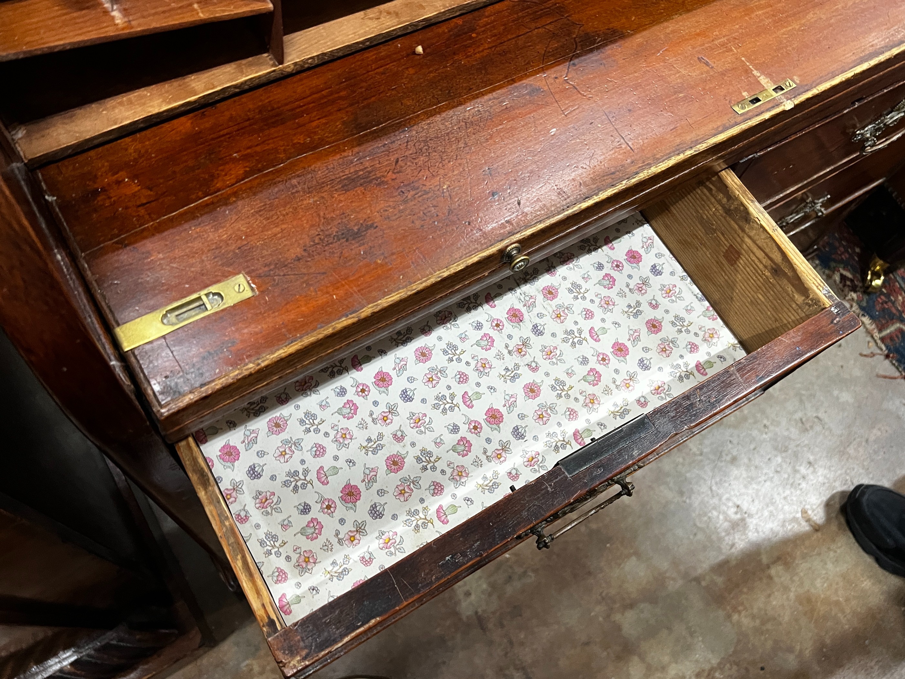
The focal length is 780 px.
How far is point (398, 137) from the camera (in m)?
0.678
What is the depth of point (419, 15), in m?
0.734
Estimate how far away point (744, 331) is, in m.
0.814
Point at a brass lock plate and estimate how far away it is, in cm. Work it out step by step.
Pixel: (184, 311)
Endpoints: (117, 340), (250, 284)
Size in the image = sqrt((250 - 117)^2 + (340 - 284)^2) = 144 px
Physical size: about 11.1 cm
Depth = focal length * physical size / size in the image = 780 * 11.1 / 144 = 60.1 cm
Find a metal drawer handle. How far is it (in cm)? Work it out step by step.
Pixel: (576, 505)
Endpoints: (519, 537), (628, 481)
Size in the image = sqrt((628 - 519)^2 + (537 - 481)^2) = 123 px
Physical size: about 11.2 cm
Depth = focal length * physical size / size in the image = 780 * 11.2 / 123 = 71.0 cm
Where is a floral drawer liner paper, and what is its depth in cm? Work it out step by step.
Pixel: (457, 409)
Endpoints: (240, 531), (692, 287)
Size in the image = sqrt((692 - 240)^2 + (531 - 287)^2) = 514 px
Physical size: about 49.7 cm
Depth = focal length * physical size / size in the image = 780 * 49.7 / 514 = 75.4 cm
